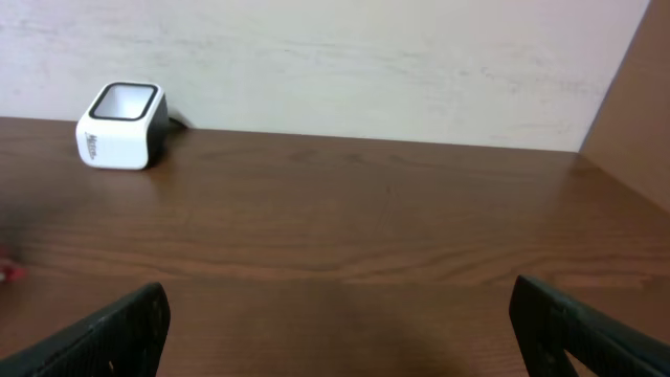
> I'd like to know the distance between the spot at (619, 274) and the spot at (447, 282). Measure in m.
I'd say 0.206 m.
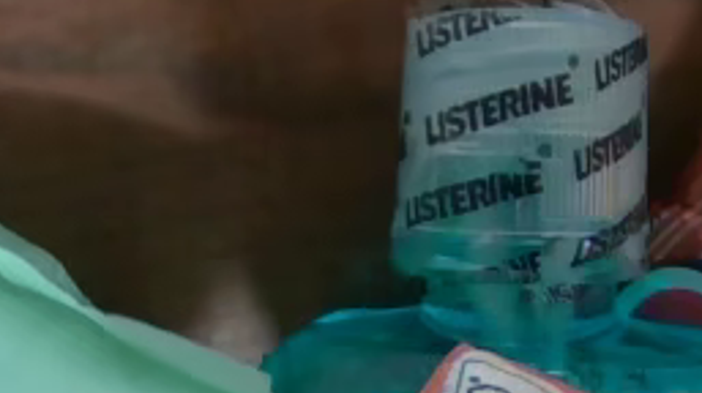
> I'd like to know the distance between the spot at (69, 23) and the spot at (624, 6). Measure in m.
I'd say 0.082 m.
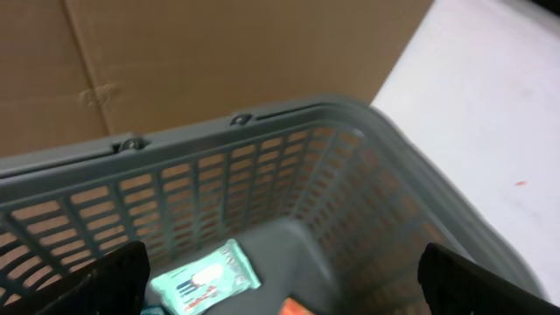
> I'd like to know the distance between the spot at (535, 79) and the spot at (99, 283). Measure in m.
I'd say 0.622 m.
